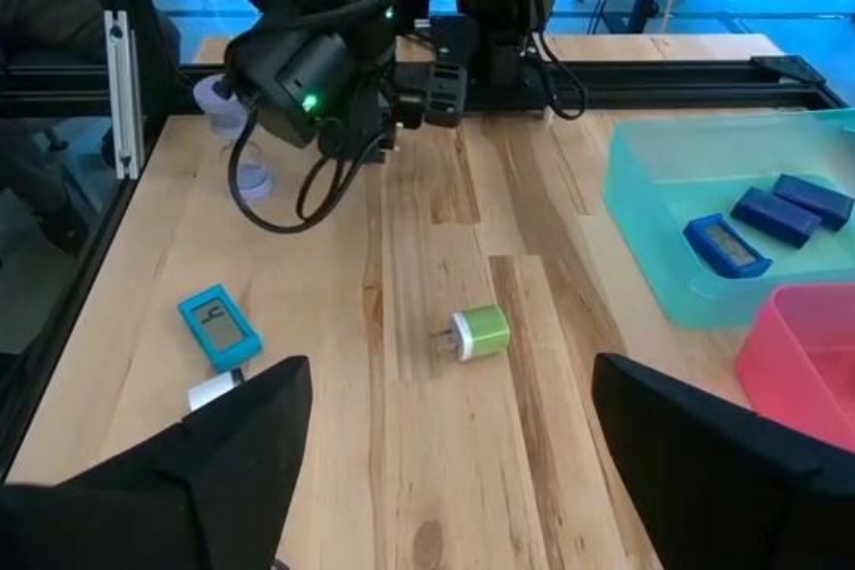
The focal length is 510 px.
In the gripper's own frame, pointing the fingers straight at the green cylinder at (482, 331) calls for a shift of 3.5 centimetres right and 9.5 centimetres down.
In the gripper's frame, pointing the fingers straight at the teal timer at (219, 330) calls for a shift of 14.9 centimetres left and 10.1 centimetres down.
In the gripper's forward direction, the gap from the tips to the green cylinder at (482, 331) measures 21.9 centimetres.
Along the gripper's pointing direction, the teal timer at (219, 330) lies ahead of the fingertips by 23.2 centimetres.
